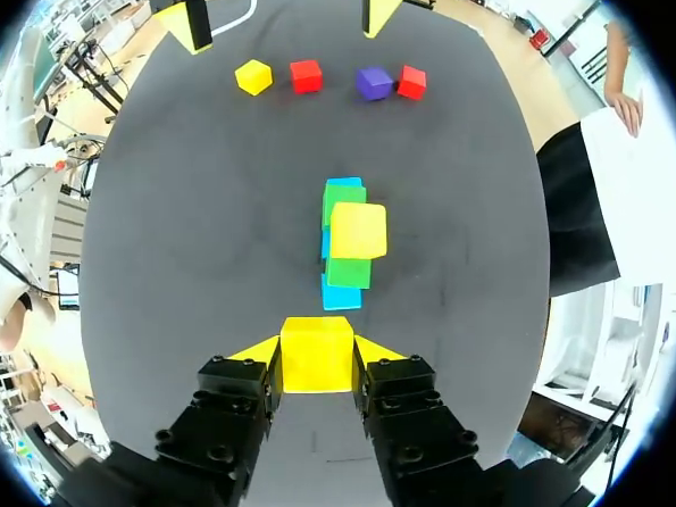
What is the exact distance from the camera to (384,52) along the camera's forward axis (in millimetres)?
255

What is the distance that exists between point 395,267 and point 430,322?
0.223ft

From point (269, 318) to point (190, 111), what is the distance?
266mm

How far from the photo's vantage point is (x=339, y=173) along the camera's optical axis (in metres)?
0.23

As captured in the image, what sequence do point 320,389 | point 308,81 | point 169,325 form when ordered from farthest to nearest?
1. point 308,81
2. point 169,325
3. point 320,389

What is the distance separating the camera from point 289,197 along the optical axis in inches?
8.76

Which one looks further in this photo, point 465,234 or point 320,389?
point 465,234

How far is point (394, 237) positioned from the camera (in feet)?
0.75

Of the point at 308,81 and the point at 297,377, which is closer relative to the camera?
the point at 297,377

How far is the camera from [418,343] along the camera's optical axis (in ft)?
0.73

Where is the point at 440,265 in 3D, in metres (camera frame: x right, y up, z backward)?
(0.105, -0.012, -0.232)

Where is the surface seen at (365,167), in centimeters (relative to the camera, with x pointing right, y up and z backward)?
(2.8, 8.7, -23.4)

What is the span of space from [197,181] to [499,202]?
1.159ft

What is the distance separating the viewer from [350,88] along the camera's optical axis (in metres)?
0.24

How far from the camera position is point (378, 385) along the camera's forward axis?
2.48 inches

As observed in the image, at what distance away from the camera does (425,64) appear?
26.1 cm

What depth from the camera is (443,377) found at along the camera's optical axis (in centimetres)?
22.2

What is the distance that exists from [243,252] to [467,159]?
276mm

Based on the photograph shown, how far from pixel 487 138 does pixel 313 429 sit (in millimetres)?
419

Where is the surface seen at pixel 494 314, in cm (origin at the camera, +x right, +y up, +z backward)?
(18.7, -7.2, -23.5)

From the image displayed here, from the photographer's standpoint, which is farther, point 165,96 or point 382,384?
point 165,96

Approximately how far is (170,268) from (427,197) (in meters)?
0.28

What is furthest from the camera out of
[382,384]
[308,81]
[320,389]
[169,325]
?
[308,81]
